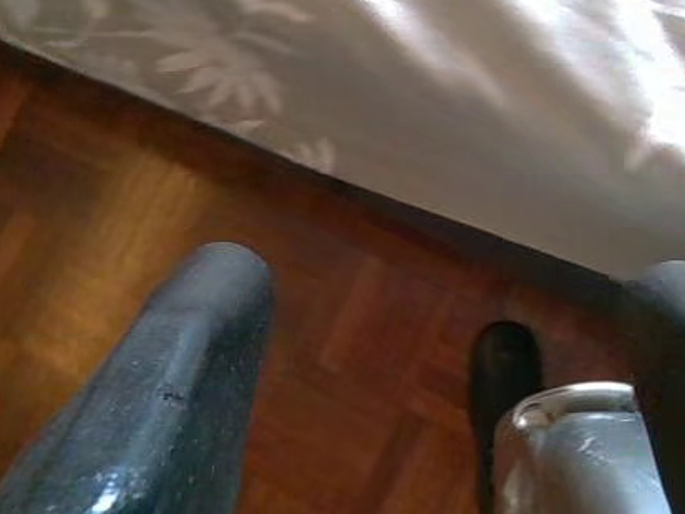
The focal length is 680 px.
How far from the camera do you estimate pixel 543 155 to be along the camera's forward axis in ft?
0.969

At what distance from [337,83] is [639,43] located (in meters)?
0.140

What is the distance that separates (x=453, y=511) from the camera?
666 millimetres

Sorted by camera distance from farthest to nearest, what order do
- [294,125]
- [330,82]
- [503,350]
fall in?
1. [503,350]
2. [294,125]
3. [330,82]

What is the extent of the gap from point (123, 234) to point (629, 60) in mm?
587

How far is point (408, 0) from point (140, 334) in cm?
24.3

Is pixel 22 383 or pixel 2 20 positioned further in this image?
pixel 22 383

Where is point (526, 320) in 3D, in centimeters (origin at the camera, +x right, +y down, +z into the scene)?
(18.8, 6.6, 66.8)

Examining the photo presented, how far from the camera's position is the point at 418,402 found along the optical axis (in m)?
0.683

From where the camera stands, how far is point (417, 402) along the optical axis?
2.242 feet

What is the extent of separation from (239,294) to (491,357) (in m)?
0.614

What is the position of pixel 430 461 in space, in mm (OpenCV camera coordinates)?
(90, 210, 675)

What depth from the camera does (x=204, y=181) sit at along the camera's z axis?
719mm

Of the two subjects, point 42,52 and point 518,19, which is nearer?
point 518,19

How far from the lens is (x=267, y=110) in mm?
394

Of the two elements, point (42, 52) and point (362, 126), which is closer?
point (362, 126)

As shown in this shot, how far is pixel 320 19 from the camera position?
0.298 metres

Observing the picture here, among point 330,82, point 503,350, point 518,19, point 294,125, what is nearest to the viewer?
point 518,19

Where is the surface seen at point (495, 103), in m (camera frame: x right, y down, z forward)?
(0.067, -0.068, 0.288)

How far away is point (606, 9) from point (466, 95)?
67 mm

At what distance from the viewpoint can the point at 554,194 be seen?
315 millimetres

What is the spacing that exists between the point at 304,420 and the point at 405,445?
0.110 metres

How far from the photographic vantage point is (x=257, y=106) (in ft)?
1.303
